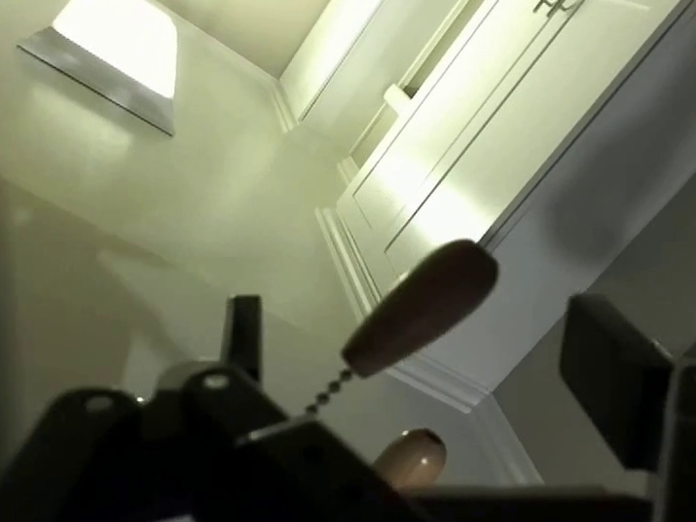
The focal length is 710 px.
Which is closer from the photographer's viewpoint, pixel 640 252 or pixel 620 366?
pixel 620 366

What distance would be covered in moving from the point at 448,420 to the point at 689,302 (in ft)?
1.967

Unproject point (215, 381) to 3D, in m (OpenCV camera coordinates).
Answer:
(-0.023, 0.020, 0.120)

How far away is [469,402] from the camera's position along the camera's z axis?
190.6cm

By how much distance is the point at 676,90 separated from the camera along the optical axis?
1.652 metres

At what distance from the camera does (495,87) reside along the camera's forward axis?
2.076 m

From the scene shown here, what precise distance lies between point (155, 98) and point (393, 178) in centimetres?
79.4

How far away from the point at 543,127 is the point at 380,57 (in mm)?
1630

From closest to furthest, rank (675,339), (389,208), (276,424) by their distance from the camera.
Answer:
(276,424)
(675,339)
(389,208)

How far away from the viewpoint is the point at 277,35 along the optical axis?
3.793 metres

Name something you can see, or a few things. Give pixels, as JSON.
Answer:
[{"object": "dark red string switch", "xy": [423, 307]}]

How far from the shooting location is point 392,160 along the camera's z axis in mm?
2393

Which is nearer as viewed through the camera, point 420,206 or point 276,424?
point 276,424

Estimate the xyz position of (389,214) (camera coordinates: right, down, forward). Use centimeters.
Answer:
(12.4, -14.1, 220.6)

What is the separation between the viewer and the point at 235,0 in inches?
144.95

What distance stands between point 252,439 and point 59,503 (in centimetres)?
2.6

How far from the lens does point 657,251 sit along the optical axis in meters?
1.720

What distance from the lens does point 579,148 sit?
167.9 centimetres
